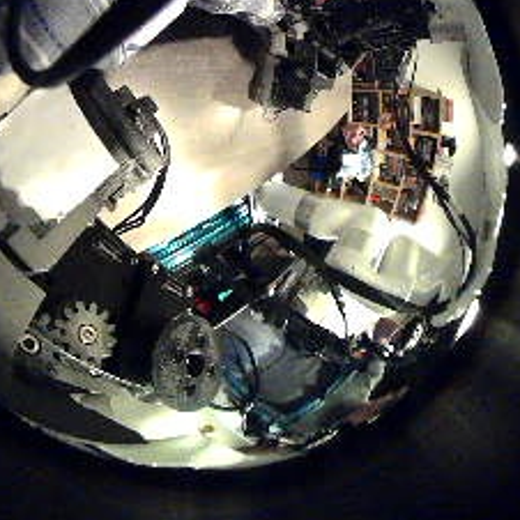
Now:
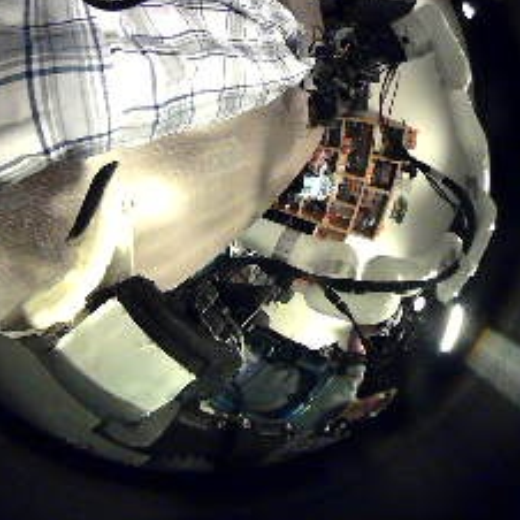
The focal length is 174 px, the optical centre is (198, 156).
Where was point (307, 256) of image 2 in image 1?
[328, 222]
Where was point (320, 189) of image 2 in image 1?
[360, 169]
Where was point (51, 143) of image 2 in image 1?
moved
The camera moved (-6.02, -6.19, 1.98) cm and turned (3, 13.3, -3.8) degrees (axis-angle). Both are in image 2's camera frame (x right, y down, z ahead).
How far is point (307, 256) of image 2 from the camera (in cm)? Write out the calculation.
Match in image 1: (328, 222)
Lens distortion: too large to triangulate
Depth by eye ~ 31.1 cm
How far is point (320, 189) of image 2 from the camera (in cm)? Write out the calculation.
Match in image 1: (360, 169)
Lens distortion: too large to triangulate
Depth by eye ~ 139.8 cm
